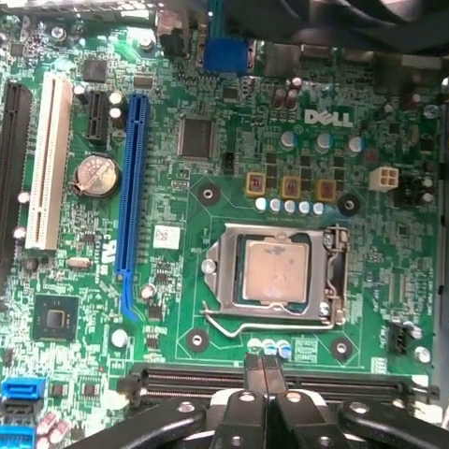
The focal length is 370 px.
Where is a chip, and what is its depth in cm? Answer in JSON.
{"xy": [56, 312], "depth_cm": 18.5}
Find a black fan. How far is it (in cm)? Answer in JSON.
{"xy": [412, 27], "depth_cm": 13.9}
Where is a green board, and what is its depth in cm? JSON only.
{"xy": [393, 240], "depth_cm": 19.7}
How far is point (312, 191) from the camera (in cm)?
19.5
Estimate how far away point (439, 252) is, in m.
0.203
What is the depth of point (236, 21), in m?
0.136
